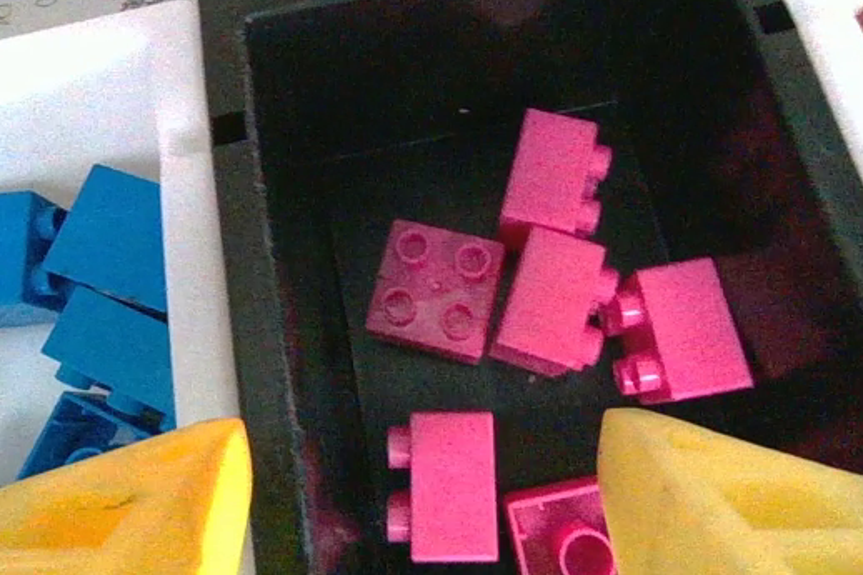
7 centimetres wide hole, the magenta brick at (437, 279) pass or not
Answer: Yes
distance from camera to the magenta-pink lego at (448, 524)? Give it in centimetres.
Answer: 14.4 centimetres
